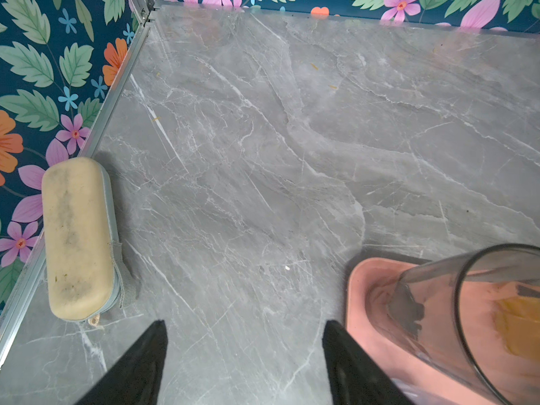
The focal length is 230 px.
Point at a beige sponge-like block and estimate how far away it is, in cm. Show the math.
Pixel: (76, 224)
Opposite edges: (72, 158), (85, 318)
Size in pixels = sqrt((85 - 72)^2 + (318 - 158)^2) = 161 px
Actual size ≈ 17.3 cm
Distance from the camera = focal length * actual size / size in pixels = 230 * 17.3 / 161 = 24.7 cm
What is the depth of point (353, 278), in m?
0.255
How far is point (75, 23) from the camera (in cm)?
35.6
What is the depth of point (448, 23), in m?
0.392
